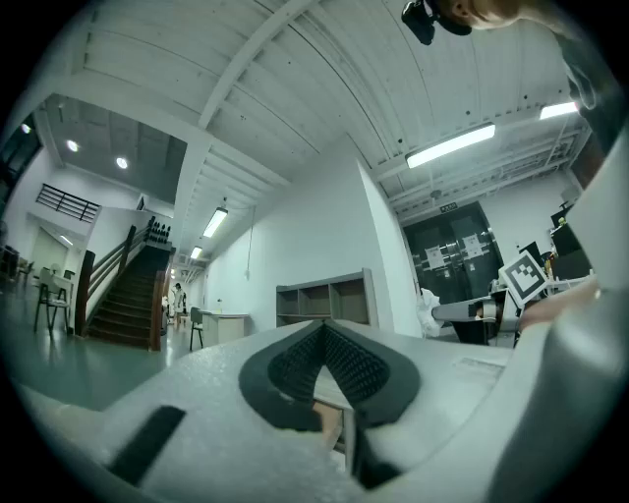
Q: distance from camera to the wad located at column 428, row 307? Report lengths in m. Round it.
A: about 0.2 metres
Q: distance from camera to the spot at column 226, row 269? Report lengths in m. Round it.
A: about 2.9 metres
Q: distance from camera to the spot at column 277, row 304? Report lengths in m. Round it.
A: about 1.3 metres
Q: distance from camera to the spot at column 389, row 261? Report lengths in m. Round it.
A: about 1.0 metres
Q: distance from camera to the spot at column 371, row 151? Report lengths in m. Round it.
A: about 1.7 metres
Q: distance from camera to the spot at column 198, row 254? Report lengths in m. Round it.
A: about 3.6 metres
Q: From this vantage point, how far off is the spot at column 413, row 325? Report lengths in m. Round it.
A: about 1.2 metres
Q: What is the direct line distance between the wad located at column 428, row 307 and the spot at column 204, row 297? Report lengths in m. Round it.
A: about 5.5 metres
